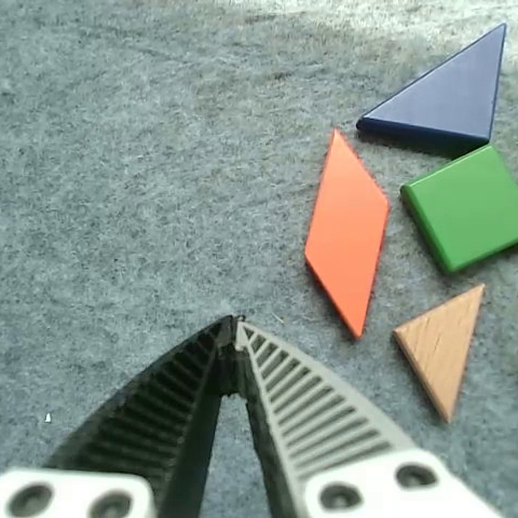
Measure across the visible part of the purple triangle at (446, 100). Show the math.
Real size ~ 3.3 cm
Endpoints: (428, 72), (478, 147)
Apparent size = sqrt((478 - 428)**2 + (147 - 72)**2) = 90 px
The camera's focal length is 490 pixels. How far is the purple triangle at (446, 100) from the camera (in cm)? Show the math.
Distance from the camera = focal length * real size / apparent size = 490 * 3.3 / 90 = 18.0 cm
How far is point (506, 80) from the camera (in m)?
0.186
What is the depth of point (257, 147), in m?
0.188
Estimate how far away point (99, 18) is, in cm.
20.3
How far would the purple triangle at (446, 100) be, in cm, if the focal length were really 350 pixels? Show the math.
Distance from the camera = focal length * real size / apparent size = 350 * 3.3 / 90 = 12.8 cm
